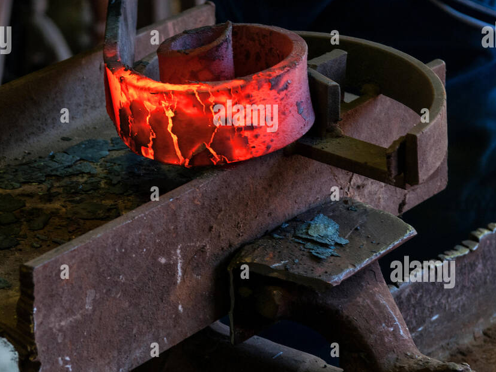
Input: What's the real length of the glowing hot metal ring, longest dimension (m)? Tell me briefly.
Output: Best guess, 0.19 meters.
